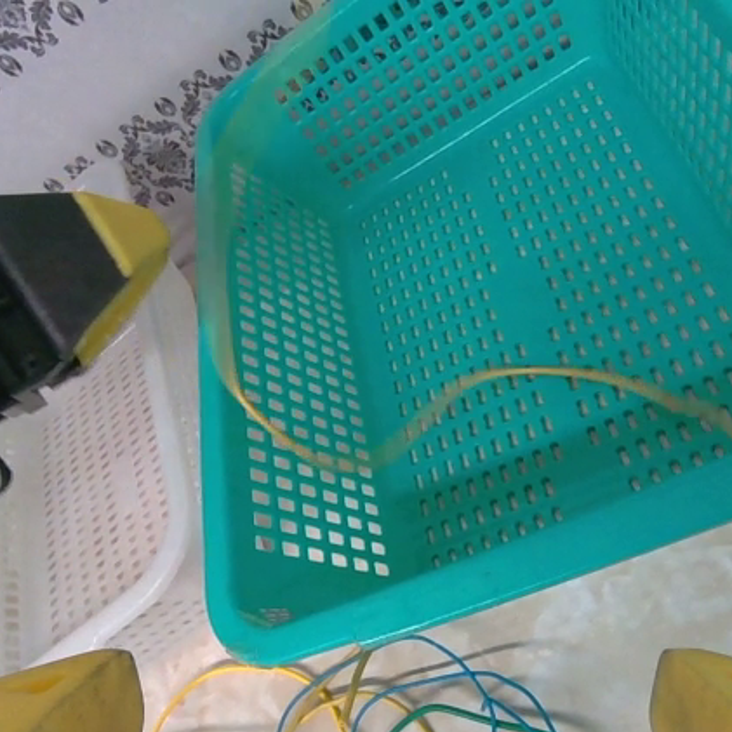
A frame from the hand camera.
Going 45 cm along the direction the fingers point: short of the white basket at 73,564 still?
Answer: no
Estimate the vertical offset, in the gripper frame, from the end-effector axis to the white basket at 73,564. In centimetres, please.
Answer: The gripper's vertical error to the white basket at 73,564, expressed in its own frame, is 22.0 cm down.
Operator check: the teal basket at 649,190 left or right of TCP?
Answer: The lateral correction needed for the teal basket at 649,190 is to the right.
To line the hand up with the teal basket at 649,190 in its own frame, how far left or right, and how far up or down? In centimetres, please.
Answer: The alignment correction needed for the teal basket at 649,190 in the end effector's frame is 13.0 cm right and 2.9 cm up.
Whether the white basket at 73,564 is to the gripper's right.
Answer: no
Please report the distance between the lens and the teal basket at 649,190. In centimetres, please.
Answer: Along the camera's viewing axis, the teal basket at 649,190 is 34.4 cm out.
